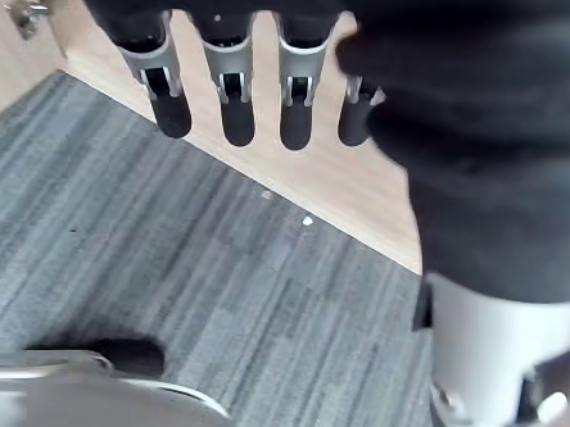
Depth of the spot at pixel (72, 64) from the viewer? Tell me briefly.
Seen from the camera, the spot at pixel (72, 64) lies at a depth of 0.572 metres.
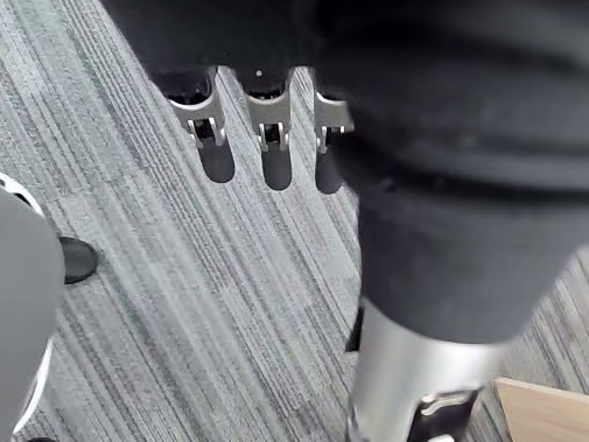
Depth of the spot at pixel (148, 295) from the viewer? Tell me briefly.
Seen from the camera, the spot at pixel (148, 295) lies at a depth of 0.542 metres.
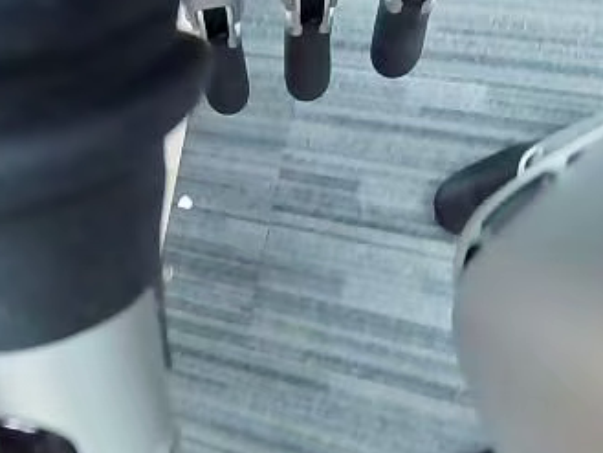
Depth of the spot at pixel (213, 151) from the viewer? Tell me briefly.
Seen from the camera, the spot at pixel (213, 151) lies at a depth of 0.615 metres.
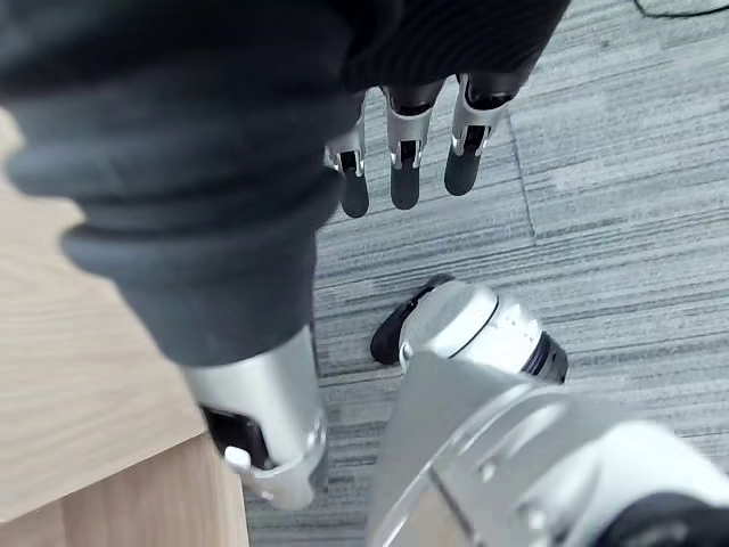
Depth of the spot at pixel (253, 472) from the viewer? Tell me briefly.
Seen from the camera, the spot at pixel (253, 472) lies at a depth of 0.079 metres.
